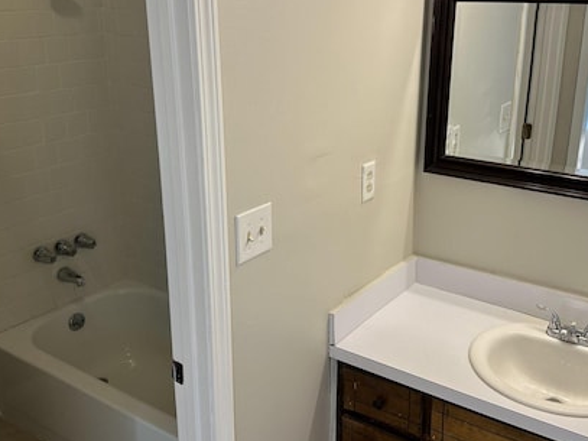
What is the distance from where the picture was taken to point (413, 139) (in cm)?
202

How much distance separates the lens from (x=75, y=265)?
302 cm

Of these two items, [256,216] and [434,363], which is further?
[434,363]

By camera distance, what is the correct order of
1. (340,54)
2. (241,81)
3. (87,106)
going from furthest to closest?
(87,106), (340,54), (241,81)

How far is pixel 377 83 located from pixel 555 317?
33.1 inches

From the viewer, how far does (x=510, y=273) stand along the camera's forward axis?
200 cm

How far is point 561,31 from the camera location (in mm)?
1706

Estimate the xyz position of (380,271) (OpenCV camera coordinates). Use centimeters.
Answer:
(27, 16, 203)

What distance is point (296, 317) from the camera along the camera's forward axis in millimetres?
1689

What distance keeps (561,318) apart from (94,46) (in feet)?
7.09

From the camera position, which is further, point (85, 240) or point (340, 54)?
point (85, 240)

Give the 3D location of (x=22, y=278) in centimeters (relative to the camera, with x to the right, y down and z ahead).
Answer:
(-113, 24, 281)

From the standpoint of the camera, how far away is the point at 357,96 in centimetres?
171

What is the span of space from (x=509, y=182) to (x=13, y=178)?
6.34 ft

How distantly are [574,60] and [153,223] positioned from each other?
1.97 m

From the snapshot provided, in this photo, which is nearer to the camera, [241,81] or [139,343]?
[241,81]

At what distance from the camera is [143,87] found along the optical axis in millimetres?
2801

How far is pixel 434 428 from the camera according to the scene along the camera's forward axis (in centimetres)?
173

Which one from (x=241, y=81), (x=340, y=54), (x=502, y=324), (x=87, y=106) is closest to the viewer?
(x=241, y=81)

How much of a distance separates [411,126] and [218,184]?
2.83 ft

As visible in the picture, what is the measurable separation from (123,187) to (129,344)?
2.44 ft

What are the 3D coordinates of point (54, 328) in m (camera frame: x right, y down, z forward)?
(-1.04, 0.47, 2.92)

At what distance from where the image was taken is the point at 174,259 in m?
1.40
